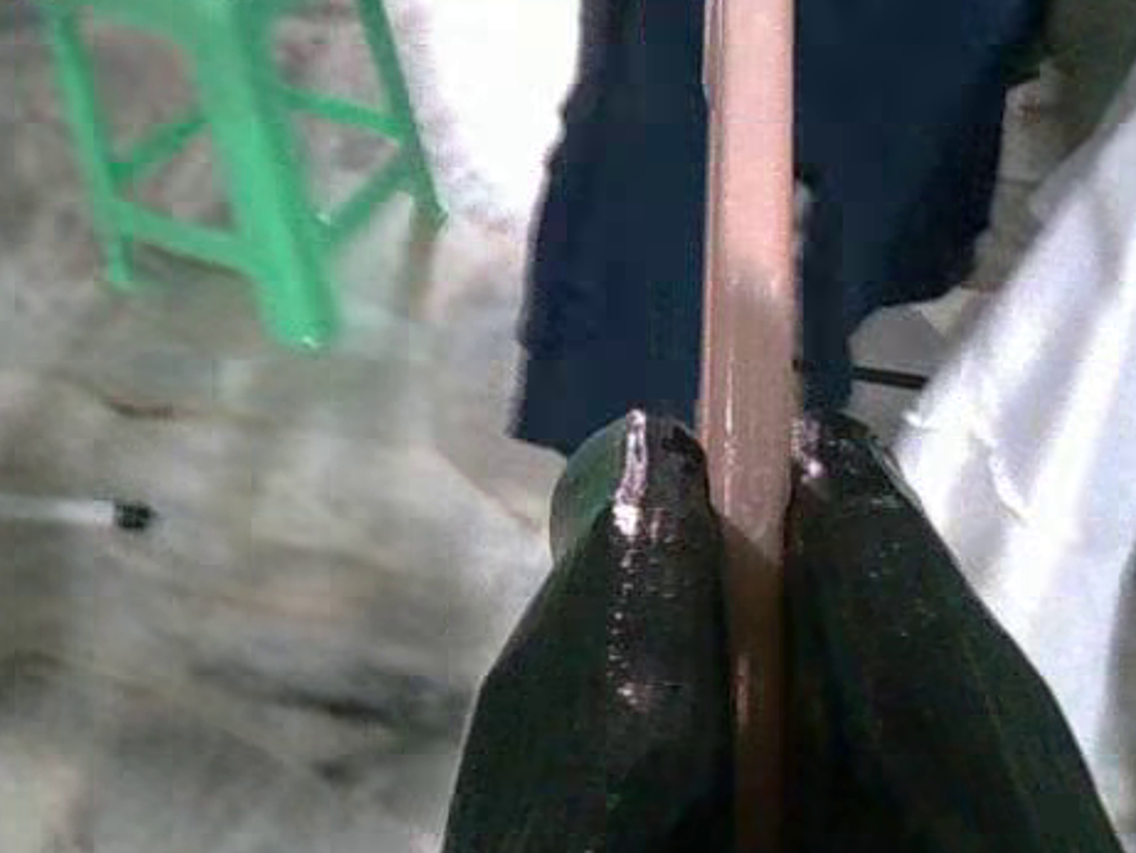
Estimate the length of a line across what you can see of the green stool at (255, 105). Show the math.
Actual size ~ 35.1 cm
Endpoints: (80, 156), (397, 64)
Apparent size = sqrt((397 - 80)**2 + (156 - 64)**2) = 330 px
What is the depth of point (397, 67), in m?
1.15
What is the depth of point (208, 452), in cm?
100.1
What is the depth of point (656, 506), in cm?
7.4
